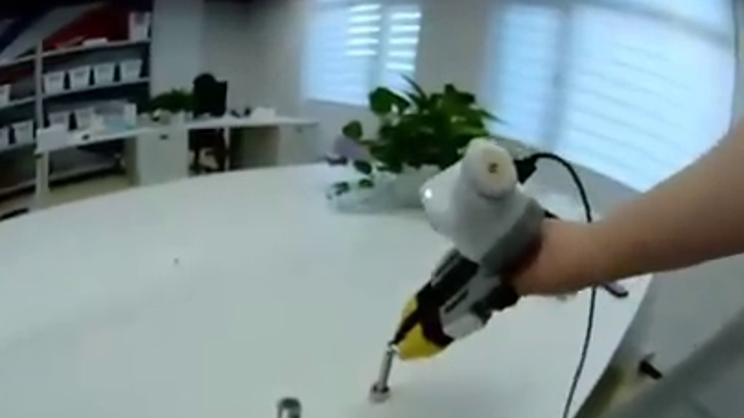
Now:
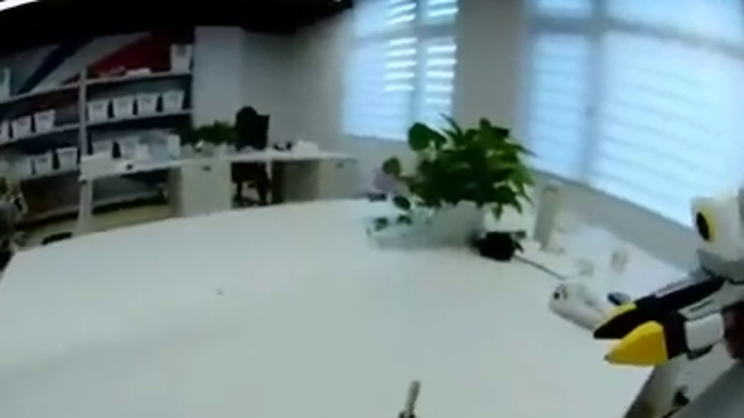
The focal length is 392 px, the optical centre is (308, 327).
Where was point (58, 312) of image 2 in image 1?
[14, 293]
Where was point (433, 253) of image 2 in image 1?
[395, 217]
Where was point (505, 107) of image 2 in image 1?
[471, 74]
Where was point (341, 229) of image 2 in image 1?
[302, 195]
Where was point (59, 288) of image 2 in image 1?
[16, 268]
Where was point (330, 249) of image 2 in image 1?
[290, 215]
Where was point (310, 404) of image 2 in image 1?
[274, 379]
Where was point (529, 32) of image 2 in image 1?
[499, 2]
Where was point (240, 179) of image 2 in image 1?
[197, 146]
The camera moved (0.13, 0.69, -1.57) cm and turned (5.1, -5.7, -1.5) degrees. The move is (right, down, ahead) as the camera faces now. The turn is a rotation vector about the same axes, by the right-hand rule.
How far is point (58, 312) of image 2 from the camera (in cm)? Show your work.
Match in image 1: (14, 293)
Lens distortion: too large to triangulate
Estimated depth ≈ 61.5 cm
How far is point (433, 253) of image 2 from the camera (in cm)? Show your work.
Match in image 1: (395, 217)
Lens distortion: small
With the camera's turn undone = (395, 217) rotated by (-5.1, 5.7, 1.5) degrees = (437, 254)
Parallax in x = 437 - 433 = 4 px, too small to triangulate
Estimated depth ≈ 94.2 cm
